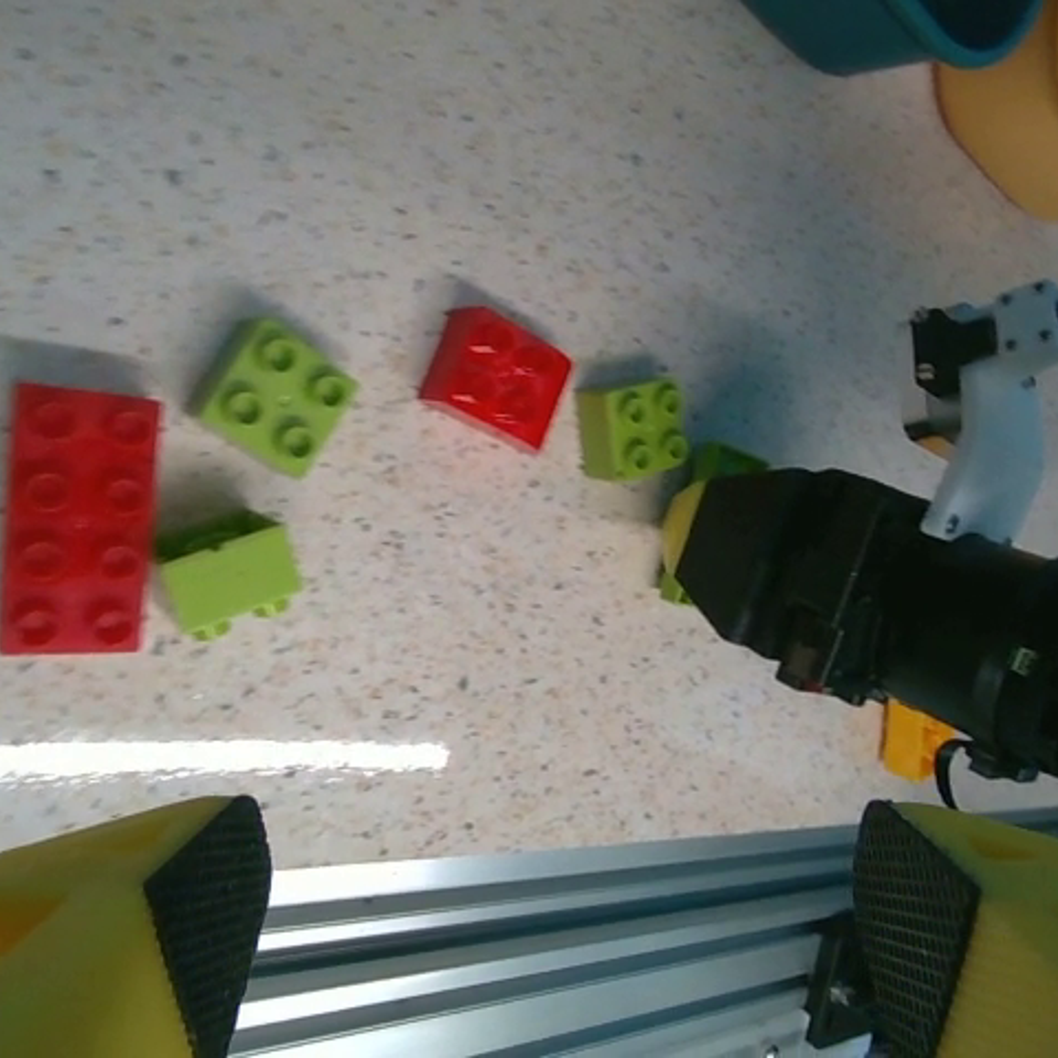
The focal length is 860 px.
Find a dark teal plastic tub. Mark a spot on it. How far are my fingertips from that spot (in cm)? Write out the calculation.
Where the fingertips would meet: at (560, 843), depth ≈ 9.3 cm
Dark teal plastic tub: at (845, 38), depth ≈ 30.1 cm
Forward = object depth - fingertip depth = 30.1 - 9.3 = 20.8 cm
Right of the fingertips ≈ 10.4 cm
Down from the fingertips ≈ -20.8 cm
Straight-line distance = √(forward² + right² + down²) = √(20.8² + 10.4² + (-20.8)²) = 31.2 cm
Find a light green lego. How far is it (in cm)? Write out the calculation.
Location: (272, 397)
Opposite edges: (221, 360), (332, 431)
Span in the image = √((332 - 221)² + (431 - 360)²) = 132 px
Actual span ≈ 3.3 cm
Distance = focal length · actual span / span in the image = 860 · 3.3 / 132 = 21.5 cm
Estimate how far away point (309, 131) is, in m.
0.236
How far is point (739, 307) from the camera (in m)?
0.340
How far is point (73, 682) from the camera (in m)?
0.224
